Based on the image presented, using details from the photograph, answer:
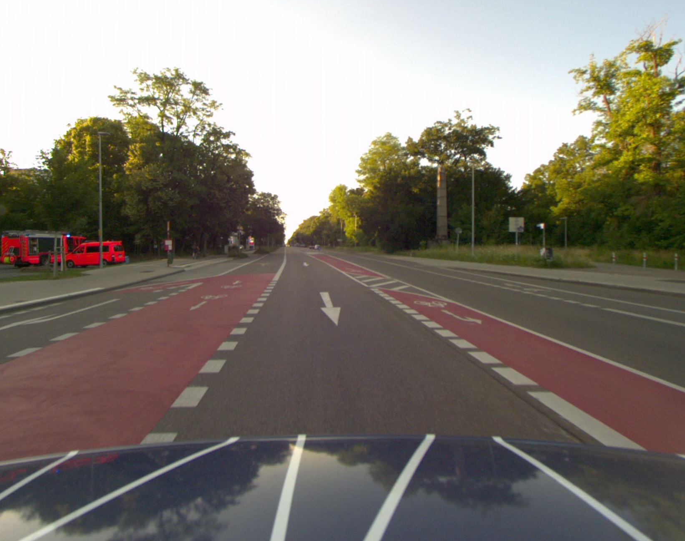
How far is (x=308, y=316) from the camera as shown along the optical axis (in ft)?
29.5

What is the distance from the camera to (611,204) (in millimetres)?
42437

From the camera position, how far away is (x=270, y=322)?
8.19 meters

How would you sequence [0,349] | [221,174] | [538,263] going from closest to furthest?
[0,349] → [538,263] → [221,174]

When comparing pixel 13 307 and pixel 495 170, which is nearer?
pixel 13 307

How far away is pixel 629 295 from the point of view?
1457 cm

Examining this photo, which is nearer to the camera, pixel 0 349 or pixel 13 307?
pixel 0 349

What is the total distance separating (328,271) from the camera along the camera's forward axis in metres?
21.8

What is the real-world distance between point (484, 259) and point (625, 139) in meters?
23.0

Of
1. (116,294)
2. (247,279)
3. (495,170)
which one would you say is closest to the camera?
(116,294)

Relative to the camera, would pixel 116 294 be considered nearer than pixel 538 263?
Yes

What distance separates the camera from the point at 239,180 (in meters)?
41.8

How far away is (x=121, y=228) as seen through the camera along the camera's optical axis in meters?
45.2

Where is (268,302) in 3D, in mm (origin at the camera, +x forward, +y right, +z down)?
(10959, -2225, 909)

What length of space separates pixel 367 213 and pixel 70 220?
137ft

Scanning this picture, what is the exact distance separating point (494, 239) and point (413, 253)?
344 inches

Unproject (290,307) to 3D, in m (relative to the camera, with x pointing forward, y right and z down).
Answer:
(10.15, -1.47, 0.96)

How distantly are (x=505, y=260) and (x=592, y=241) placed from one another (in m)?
26.5

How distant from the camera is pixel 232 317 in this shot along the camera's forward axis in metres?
8.67

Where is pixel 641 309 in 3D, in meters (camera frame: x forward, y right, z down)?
(11.14, 7.83, 0.99)

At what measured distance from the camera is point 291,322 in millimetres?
8248

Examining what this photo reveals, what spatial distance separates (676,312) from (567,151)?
74.4 m

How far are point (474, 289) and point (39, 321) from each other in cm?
1370
